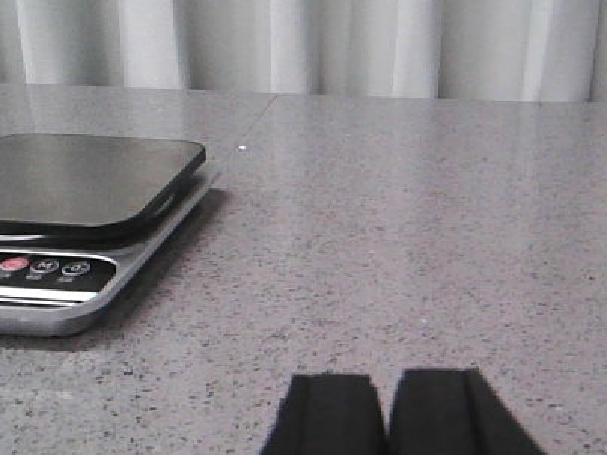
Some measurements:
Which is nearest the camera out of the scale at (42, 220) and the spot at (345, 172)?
The scale at (42, 220).
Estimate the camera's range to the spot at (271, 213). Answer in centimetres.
46.7 cm.
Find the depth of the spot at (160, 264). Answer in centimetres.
40.1 cm.
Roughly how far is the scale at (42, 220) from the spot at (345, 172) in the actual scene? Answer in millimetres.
237 mm.
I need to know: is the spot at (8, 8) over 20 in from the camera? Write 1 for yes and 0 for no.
1
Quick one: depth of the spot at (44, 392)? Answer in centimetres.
29.7 cm.
